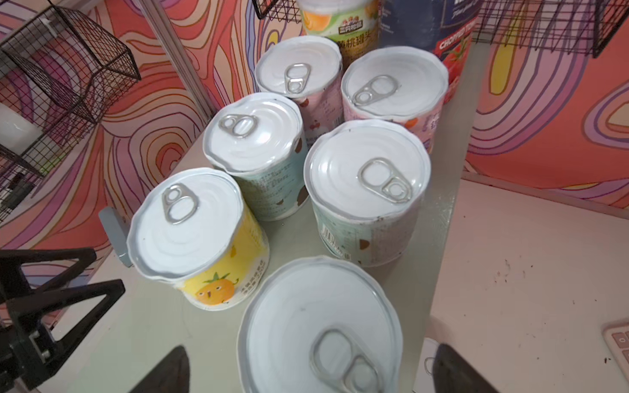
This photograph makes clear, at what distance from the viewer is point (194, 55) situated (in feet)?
2.523

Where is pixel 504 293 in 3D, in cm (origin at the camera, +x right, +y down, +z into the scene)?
(32.8, 15.8, 50.6)

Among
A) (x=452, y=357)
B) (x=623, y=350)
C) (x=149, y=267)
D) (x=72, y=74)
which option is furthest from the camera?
(x=72, y=74)

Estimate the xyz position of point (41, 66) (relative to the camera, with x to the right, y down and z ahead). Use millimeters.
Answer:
(-504, -224, 515)

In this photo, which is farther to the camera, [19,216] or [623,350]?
[19,216]

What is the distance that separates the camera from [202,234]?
171 millimetres

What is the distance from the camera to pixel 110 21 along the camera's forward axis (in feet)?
2.031

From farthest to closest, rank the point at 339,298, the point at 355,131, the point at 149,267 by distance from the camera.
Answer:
the point at 355,131 → the point at 149,267 → the point at 339,298

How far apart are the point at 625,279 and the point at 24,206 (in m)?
1.113

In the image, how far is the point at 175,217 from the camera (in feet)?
0.593

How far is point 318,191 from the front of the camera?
0.574ft

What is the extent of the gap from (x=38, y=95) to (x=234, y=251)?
0.626 m

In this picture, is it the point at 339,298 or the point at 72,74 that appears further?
the point at 72,74

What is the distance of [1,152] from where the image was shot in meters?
0.421

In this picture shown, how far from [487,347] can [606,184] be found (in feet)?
1.222

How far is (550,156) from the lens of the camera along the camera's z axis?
0.558m

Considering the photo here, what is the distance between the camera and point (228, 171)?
191 millimetres

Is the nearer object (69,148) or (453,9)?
(453,9)

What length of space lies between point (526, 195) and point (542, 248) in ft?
0.360

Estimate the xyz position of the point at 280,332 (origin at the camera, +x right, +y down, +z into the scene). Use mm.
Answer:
(-17, 61, 136)

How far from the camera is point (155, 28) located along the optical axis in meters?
0.701

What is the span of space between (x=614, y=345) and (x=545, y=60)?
1.348 ft
